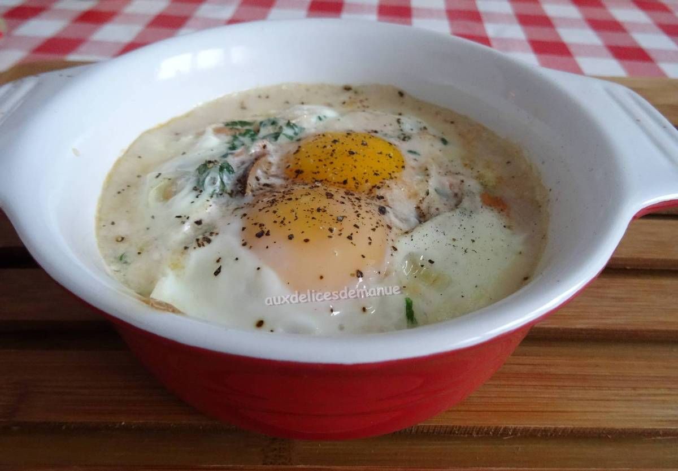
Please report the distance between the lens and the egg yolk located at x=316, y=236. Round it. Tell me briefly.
21 centimetres from the camera.
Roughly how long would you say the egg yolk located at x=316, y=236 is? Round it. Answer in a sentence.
My estimate is 4 centimetres.
